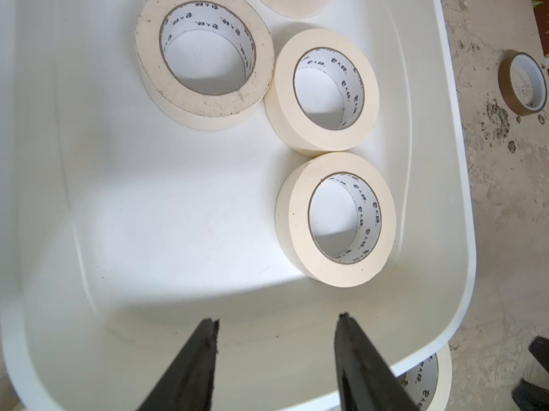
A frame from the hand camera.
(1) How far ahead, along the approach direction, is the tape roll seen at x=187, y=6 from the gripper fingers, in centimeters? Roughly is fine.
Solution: 22 cm
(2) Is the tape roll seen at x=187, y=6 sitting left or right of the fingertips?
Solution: left
